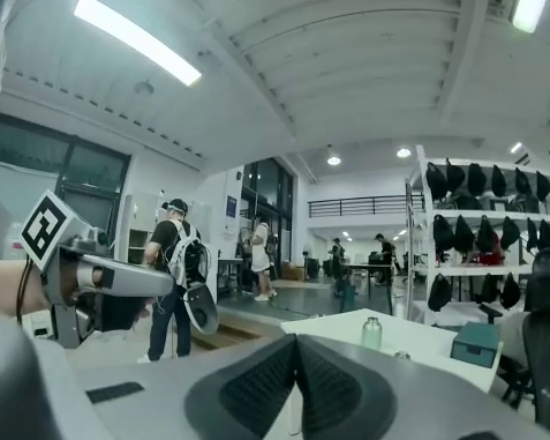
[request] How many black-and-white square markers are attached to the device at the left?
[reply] There is one black-and-white square marker in view.
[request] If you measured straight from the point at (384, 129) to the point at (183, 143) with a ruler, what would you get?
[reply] It's about 3.00 m.
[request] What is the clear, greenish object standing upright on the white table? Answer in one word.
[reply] Bottle
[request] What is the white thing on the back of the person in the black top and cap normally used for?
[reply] Carrying things
